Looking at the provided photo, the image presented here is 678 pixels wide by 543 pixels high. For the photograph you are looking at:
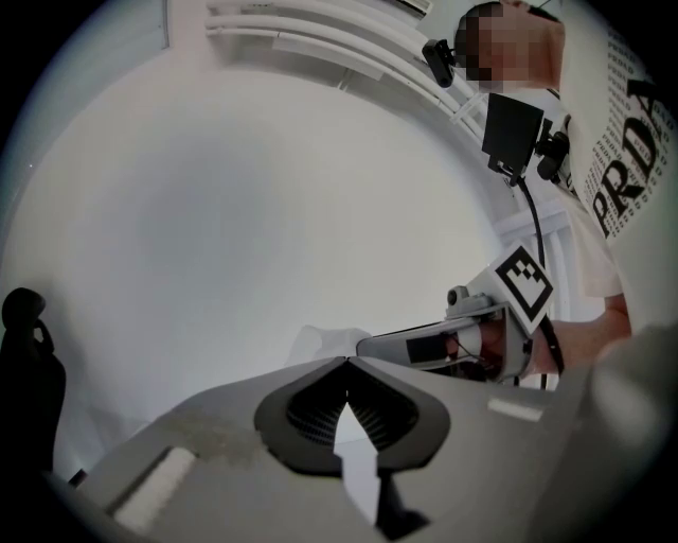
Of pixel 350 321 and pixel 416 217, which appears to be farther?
pixel 416 217

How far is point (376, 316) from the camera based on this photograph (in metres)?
0.551

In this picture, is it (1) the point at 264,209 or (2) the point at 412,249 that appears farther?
(2) the point at 412,249

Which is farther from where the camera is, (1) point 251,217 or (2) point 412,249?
(2) point 412,249

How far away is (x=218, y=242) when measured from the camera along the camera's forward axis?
1.319 ft

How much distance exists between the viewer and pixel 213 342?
13.85 inches

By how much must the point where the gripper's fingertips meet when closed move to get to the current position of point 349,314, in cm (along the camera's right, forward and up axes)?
(1.6, 40.4, -8.2)

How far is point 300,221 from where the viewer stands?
508mm

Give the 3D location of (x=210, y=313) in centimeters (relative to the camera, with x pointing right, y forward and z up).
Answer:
(-36.5, 36.3, -11.1)

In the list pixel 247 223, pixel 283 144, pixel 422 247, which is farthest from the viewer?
pixel 422 247

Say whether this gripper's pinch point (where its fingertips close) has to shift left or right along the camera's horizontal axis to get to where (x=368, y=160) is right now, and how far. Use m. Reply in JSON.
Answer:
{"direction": "right", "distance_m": 0.120}

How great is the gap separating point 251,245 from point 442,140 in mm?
1911

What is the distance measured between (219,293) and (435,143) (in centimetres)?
182.1

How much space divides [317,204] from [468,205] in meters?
1.260

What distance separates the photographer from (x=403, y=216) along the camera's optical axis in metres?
0.692

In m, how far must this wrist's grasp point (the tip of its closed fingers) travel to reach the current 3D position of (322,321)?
0.387

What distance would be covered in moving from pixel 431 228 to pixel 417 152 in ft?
2.046

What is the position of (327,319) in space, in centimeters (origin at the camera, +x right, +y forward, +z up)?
(-4.4, 48.5, -14.5)

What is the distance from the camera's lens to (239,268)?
41.6 centimetres

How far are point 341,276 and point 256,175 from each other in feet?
1.542

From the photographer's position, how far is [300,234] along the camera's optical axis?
0.500 metres

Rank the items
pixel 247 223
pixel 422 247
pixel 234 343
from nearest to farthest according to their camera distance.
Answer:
pixel 234 343
pixel 247 223
pixel 422 247

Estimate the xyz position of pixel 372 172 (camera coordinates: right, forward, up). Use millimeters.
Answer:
(144, 675, 478)

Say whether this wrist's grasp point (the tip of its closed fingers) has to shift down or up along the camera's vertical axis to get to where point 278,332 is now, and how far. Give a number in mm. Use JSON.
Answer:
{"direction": "down", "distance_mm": 117}

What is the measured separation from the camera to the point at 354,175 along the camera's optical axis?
2.064ft

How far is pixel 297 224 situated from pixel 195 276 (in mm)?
349

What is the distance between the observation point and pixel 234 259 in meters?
0.414
